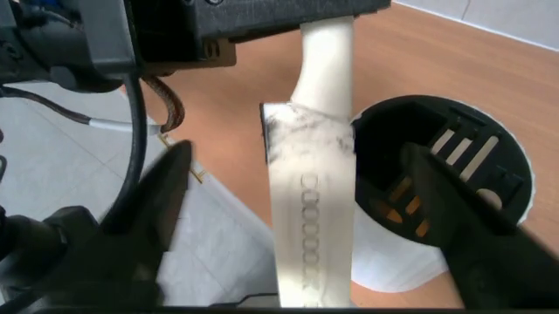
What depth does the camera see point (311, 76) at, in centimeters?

13.0 centimeters

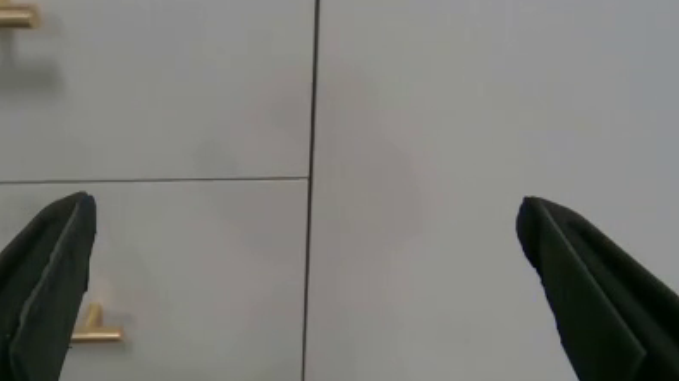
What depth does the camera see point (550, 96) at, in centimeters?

36.4 centimeters

